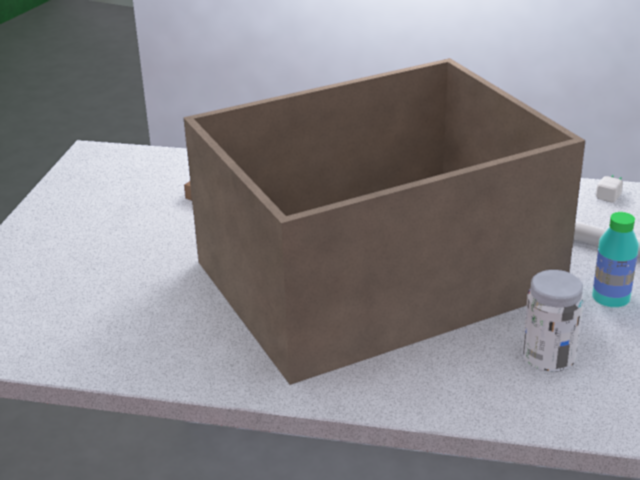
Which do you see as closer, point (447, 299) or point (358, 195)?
point (447, 299)

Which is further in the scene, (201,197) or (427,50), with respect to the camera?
(427,50)

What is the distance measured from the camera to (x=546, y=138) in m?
1.303

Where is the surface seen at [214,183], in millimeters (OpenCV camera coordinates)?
(-129, -69, 1284)

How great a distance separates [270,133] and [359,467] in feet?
4.035

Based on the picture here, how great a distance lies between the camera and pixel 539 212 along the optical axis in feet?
4.172

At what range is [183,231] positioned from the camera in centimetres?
152.0

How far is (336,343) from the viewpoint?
4.005ft

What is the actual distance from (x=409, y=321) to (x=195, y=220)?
33.6 cm

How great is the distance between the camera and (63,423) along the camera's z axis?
256.8 centimetres

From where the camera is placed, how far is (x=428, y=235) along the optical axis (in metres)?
1.207

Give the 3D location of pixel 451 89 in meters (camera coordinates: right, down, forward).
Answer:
(0.186, -0.213, 1.478)

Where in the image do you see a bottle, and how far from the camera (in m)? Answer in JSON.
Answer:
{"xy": [616, 262], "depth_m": 1.298}

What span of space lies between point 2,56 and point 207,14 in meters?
2.949

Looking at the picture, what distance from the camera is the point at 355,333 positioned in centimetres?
122.7

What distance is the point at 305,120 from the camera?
4.616 ft

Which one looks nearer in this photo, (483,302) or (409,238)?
(409,238)

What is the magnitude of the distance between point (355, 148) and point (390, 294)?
0.312m

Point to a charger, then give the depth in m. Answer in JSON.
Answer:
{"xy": [609, 189], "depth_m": 1.549}
